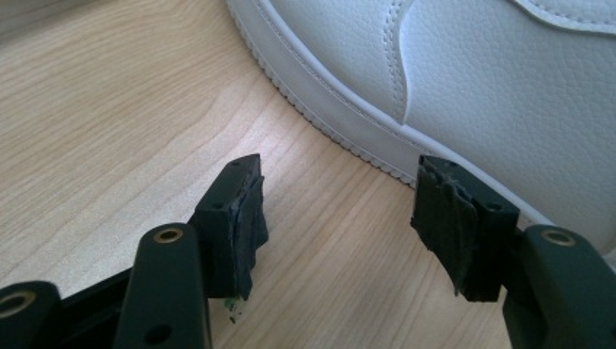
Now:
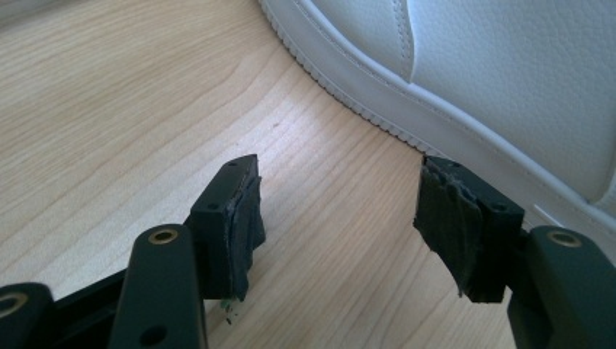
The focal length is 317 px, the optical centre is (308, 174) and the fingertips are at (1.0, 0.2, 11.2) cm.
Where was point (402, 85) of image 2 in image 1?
[394, 126]
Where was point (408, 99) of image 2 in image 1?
[401, 140]
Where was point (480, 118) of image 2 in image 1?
[479, 164]
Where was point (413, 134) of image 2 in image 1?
[405, 172]
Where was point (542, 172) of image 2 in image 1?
[545, 222]
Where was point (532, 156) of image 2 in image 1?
[534, 205]
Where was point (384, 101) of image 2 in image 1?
[375, 139]
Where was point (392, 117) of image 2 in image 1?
[384, 155]
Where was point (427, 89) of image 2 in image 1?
[422, 132]
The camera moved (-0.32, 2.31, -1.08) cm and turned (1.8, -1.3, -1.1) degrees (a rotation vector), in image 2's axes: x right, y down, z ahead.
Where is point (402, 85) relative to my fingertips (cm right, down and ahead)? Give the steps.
Same point in image 1: (394, 126)
Lens distortion: small
Corrected for the turn = (394, 126) rotated by (-1.8, 1.3, 1.1) degrees = (402, 138)
Disparity in y = 138 − 85 = 53 px
Pixels from centre = 138 − 174 = -36 px
Depth = (focal length × move down − pixels from centre × move ahead) / disparity = (317 × 2.31 − (-36) × (-1.08)) / 53 = (732.27 − 38.88) / 53 = 693.39 / 53 = 13.1 cm
Right of the camera = (x − centre x) × depth / focal length = (402 − 308) × 13.1 / 317 = 3.9 cm
Down from the camera = (y − centre y) × depth / focal length = (85 − 174) × 13.1 / 317 = -3.7 cm
From the fingertips = (right, down, depth) − fingertips = (3.9, -3.7, 13.1) − (1.0, 0.2, 11.2) = (2.9, -3.9, 1.9) cm
Between the fingers? no
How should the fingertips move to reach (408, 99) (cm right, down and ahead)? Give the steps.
Same point in image 1: (401, 140)
Lens distortion: small
Corrected for the turn = (401, 140) rotated by (-1.8, 1.3, 1.1) degrees = (409, 152)
Disparity in y = 152 − 99 = 53 px
Pixels from centre = 152 − 174 = -22 px
Depth = (focal length × move down − pixels from centre × move ahead) / disparity = (317 × 2.31 − (-22) × (-1.08)) / 53 = (732.27 − 23.76) / 53 = 708.51 / 53 = 13.4 cm
Right of the camera = (x − centre x) × depth / focal length = (408 − 308) × 13.4 / 317 = 4.2 cm
Down from the camera = (y − centre y) × depth / focal length = (99 − 174) × 13.4 / 317 = -3.2 cm
From the fingertips = (right, down, depth) − fingertips = (4.2, -3.2, 13.4) − (1.0, 0.2, 11.2) = (3.2, -3.4, 2.2) cm
Between the fingers? no
